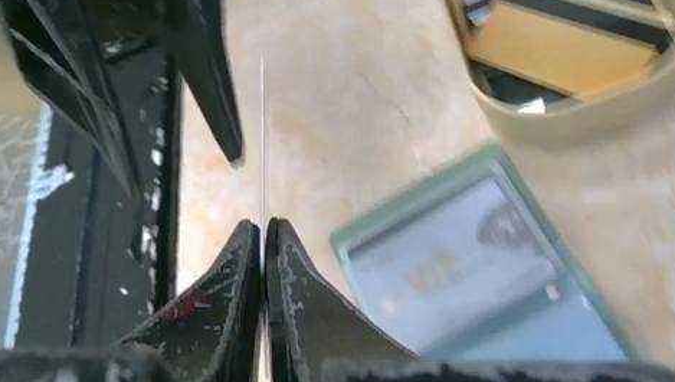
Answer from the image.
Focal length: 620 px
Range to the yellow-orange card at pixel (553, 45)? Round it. Roughly 32 centimeters
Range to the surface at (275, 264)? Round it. Roughly 11 centimeters
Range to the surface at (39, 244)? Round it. Roughly 44 centimeters
